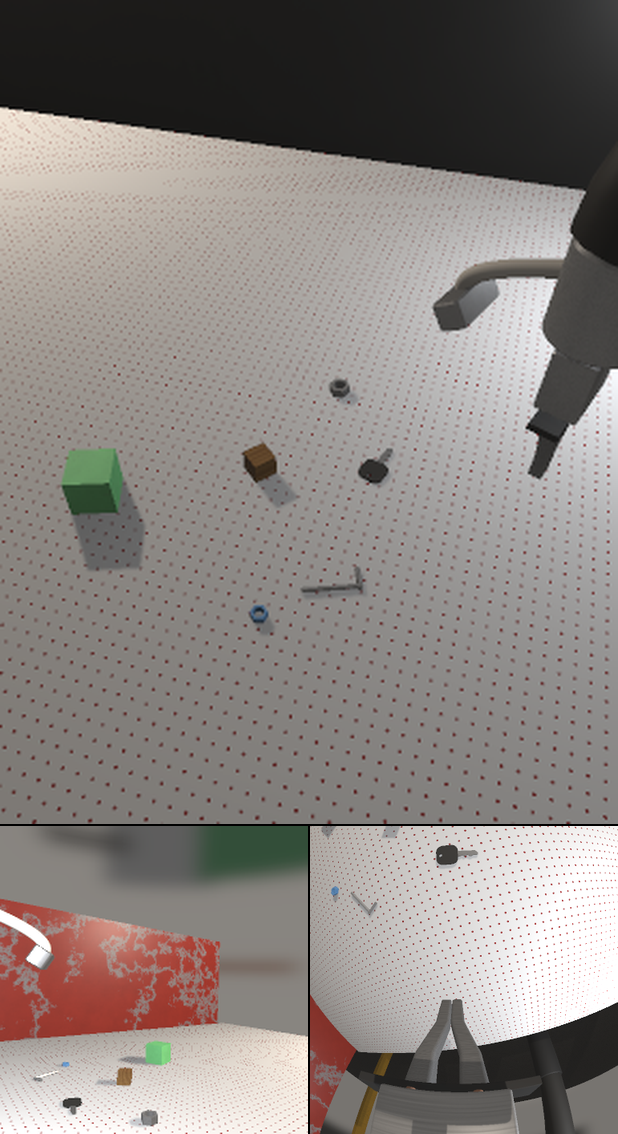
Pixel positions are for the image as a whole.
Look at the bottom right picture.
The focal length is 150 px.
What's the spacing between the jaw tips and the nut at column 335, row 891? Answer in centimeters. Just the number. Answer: 25.0
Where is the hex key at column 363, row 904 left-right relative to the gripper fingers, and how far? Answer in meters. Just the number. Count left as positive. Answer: 0.132
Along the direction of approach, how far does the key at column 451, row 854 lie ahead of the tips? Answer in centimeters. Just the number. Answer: 8.8
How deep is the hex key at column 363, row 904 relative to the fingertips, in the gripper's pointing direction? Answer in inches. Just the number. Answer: 3.8
